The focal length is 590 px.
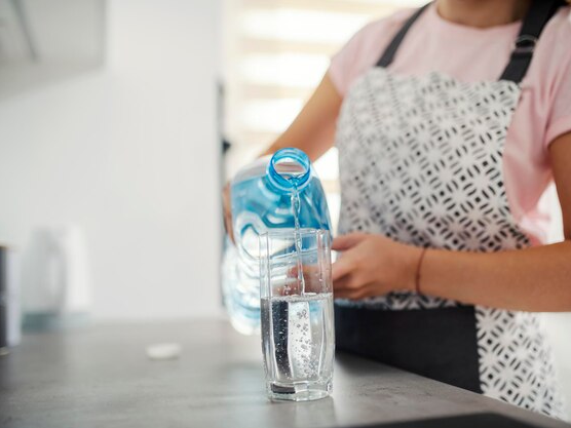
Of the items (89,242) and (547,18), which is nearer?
(547,18)

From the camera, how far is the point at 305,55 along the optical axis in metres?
2.32

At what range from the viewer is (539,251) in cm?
79

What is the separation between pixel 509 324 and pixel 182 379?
0.48 m

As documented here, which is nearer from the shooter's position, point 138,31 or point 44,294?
point 44,294

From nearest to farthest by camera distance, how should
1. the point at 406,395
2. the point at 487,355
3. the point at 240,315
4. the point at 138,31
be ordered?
the point at 406,395, the point at 487,355, the point at 240,315, the point at 138,31

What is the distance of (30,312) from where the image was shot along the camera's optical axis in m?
1.72

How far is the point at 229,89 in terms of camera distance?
2.37 metres

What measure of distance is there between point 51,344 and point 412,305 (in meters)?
0.82

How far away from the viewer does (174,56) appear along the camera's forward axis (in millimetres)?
2066

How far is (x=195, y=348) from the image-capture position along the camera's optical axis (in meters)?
1.11

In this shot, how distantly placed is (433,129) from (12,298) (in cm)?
92

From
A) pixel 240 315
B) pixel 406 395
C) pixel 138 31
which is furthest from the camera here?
pixel 138 31

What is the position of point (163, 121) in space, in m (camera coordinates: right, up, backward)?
(-0.42, 0.32, -2.03)

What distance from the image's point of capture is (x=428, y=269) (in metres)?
0.82

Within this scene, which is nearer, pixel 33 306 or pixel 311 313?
pixel 311 313

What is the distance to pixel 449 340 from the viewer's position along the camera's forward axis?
86 cm

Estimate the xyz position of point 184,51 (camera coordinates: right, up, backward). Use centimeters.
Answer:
(-36, 58, -208)

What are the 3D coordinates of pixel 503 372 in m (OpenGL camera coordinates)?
(0.31, -0.23, -0.84)

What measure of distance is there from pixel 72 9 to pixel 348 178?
914 mm

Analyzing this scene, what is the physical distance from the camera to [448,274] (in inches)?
31.8

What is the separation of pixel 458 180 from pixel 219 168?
4.31 feet

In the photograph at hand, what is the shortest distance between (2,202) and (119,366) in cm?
120
